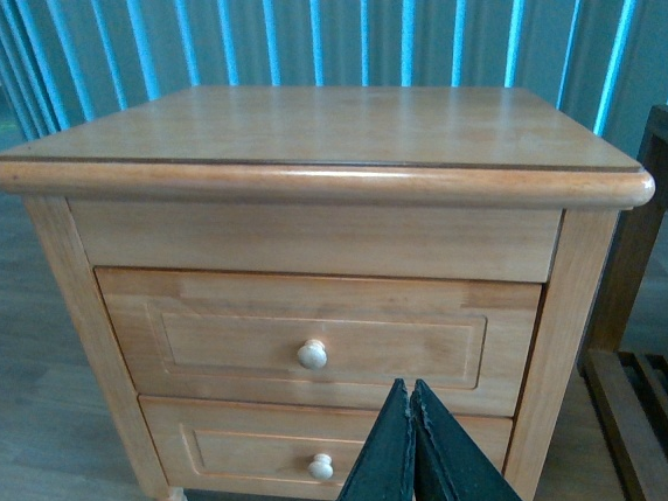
1. longest dimension the drawer near (204,335)
(Unit: centimeters)
36.6 centimetres.
